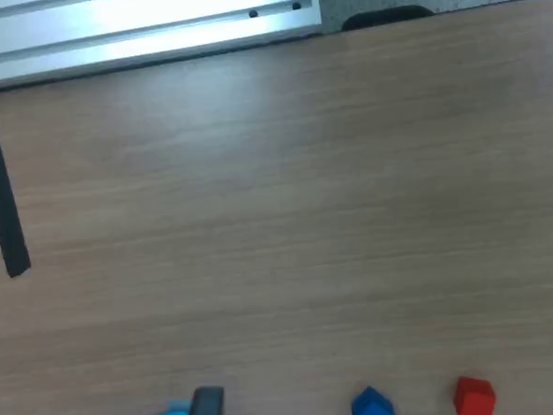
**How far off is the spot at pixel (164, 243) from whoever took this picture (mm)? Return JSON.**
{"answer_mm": 485}

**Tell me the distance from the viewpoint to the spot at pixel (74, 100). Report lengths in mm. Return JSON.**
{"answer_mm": 465}

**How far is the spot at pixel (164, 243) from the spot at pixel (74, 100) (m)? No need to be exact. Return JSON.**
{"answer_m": 0.14}

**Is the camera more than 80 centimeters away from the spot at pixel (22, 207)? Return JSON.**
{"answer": false}

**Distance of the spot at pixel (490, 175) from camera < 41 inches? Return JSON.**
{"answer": true}

